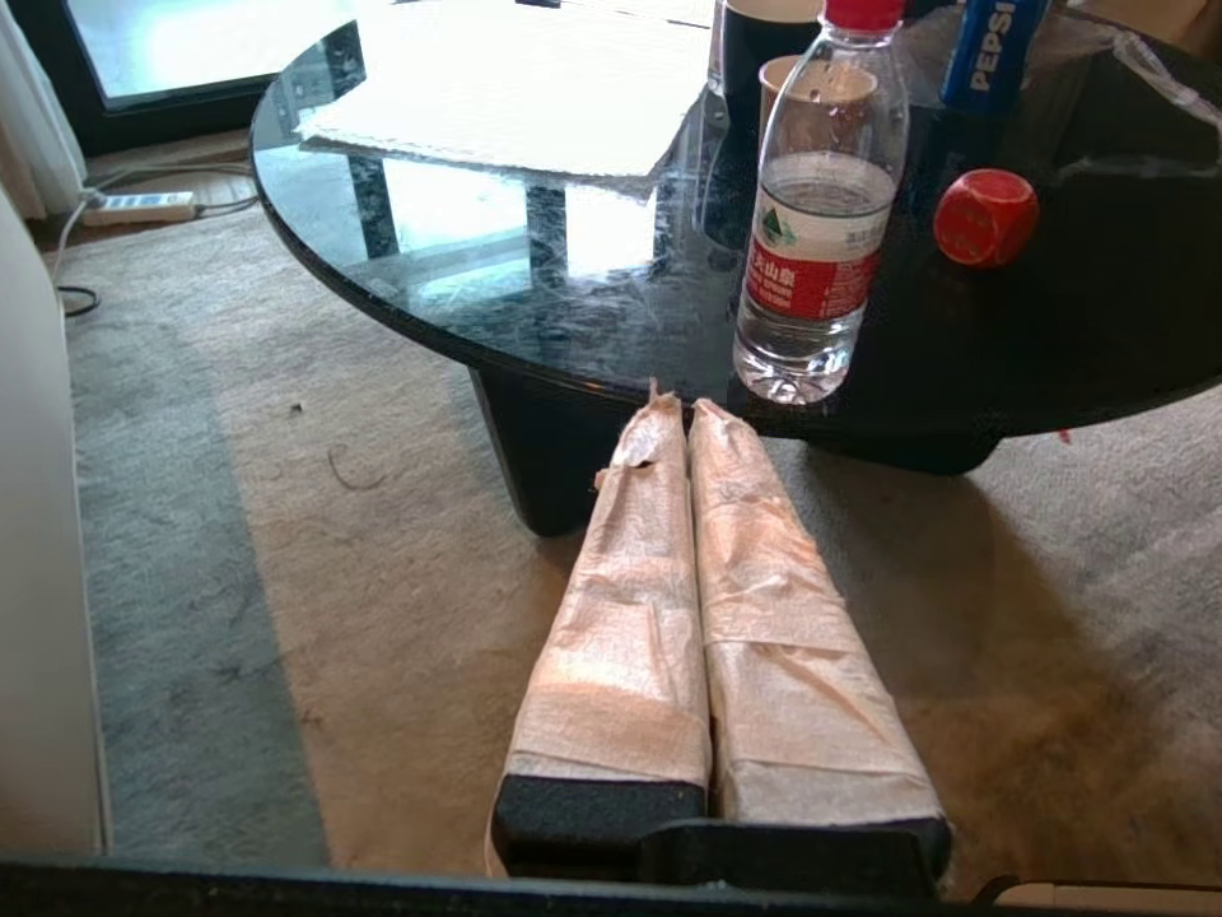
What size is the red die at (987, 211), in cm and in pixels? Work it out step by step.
True size ≈ 6.6 cm
Edges: (966, 265), (1004, 171)
Apparent size = √((1004 - 966)² + (265 - 171)²) = 101 px
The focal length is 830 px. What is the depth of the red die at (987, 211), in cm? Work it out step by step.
Depth = focal length × true size / apparent size = 830 × 6.6 / 101 = 54.2 cm
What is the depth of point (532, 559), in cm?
94.0
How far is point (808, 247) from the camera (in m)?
0.388
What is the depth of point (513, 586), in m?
0.915
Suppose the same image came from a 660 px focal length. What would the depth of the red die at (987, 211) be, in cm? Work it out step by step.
Depth = focal length × true size / apparent size = 660 × 6.6 / 101 = 43.1 cm
